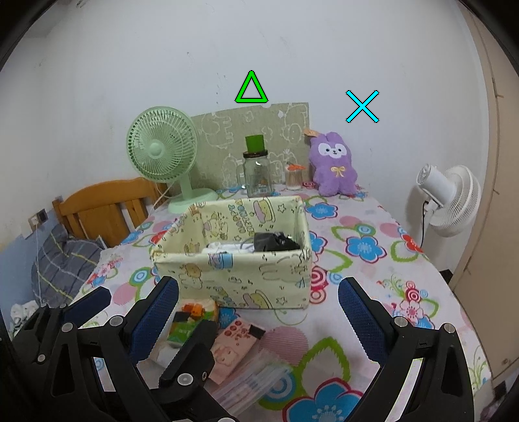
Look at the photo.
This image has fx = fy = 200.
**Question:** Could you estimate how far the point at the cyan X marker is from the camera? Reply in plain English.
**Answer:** I'd say 54.4 centimeters.

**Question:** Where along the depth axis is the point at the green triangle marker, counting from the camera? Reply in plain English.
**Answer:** I'd estimate 55.2 centimeters.

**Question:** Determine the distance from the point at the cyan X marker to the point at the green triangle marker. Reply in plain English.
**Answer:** Somewhere around 39.0 centimeters.

